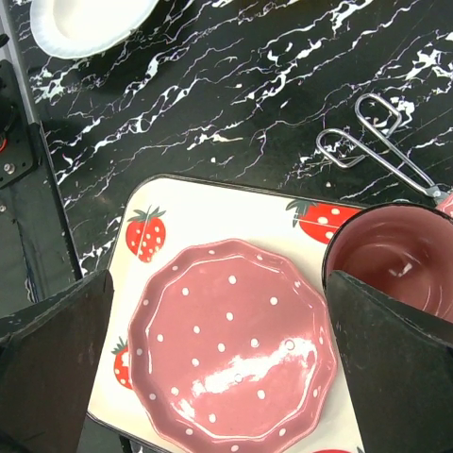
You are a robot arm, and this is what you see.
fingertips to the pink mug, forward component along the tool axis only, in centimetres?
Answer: 10.0 centimetres
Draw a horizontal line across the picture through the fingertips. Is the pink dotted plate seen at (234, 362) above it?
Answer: no
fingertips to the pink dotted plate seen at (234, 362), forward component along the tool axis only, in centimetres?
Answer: 4.4 centimetres
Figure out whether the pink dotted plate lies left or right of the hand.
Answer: right
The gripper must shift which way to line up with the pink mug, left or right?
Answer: right
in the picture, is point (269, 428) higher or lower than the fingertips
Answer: lower
